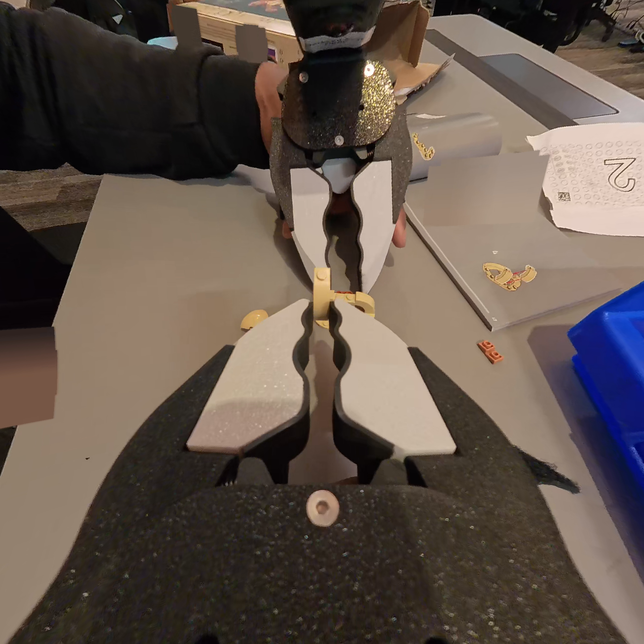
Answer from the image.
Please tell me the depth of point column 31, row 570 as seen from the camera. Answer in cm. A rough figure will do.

Approx. 13 cm

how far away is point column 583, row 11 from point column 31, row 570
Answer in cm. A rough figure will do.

Approx. 336 cm

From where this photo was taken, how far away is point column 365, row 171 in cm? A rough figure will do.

Approx. 18 cm

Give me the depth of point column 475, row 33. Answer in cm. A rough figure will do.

Approx. 57 cm

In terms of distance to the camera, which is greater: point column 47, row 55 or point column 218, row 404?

Point column 47, row 55

